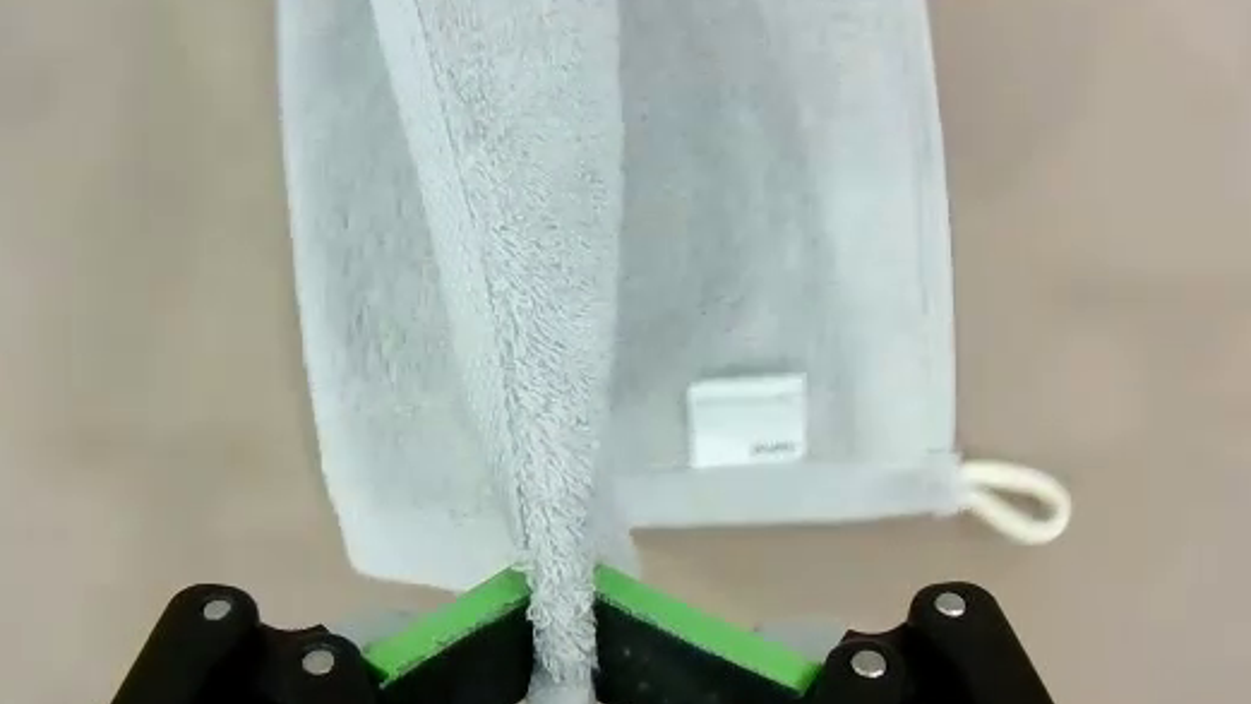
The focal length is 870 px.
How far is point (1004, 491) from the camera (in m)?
0.223
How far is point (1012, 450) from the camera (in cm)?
22.2
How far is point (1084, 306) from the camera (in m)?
0.215
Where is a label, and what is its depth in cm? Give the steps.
Position in the image: (747, 421)
Edges: (687, 420), (805, 420)
Size in the image = 805 - 687 = 118 px
Real size ≈ 3.2 cm
Depth = focal length × real size / size in the image = 870 × 3.2 / 118 = 23.6 cm
